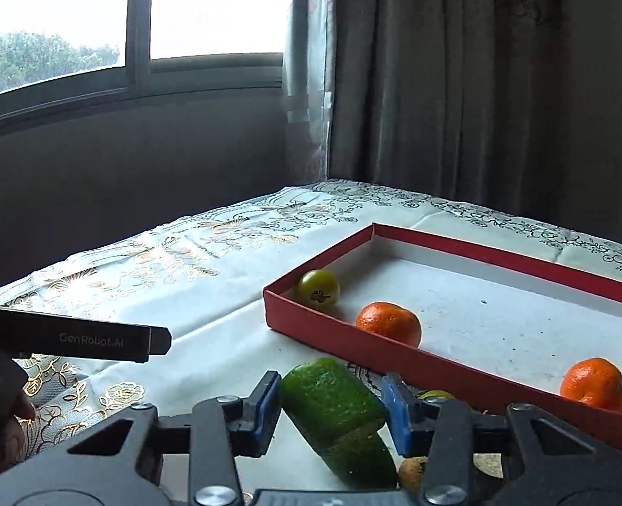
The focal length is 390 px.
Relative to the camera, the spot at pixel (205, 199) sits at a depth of 938 mm.
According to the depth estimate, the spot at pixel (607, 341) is 258 mm from the camera.
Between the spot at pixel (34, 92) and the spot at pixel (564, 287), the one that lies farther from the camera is the spot at pixel (34, 92).
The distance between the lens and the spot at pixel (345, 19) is 726 mm.
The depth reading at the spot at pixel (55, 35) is 707 mm.
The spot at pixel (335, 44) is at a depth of 742 mm.
